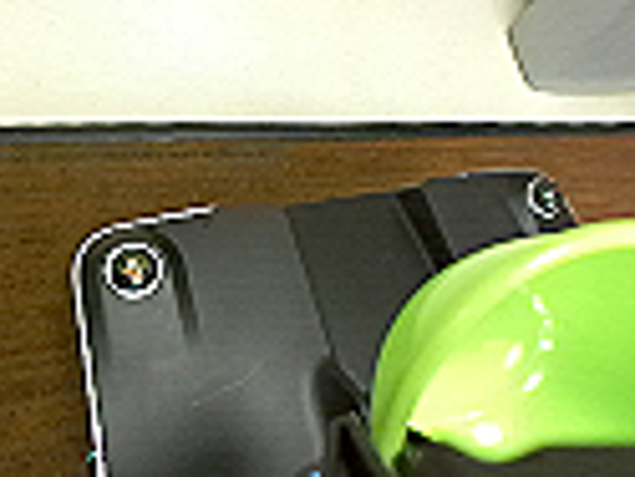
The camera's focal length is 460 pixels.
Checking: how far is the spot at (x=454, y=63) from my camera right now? ~107.2 cm
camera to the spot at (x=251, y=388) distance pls ~43.8 cm
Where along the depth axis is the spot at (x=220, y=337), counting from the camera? ~44.8 cm
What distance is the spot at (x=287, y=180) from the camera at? ~67.9 cm
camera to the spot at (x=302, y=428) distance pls ~43.6 cm
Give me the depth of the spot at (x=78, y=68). ~78.8 cm
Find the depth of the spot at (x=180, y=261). ~46.6 cm
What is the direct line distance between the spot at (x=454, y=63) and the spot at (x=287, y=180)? ~61.7 cm
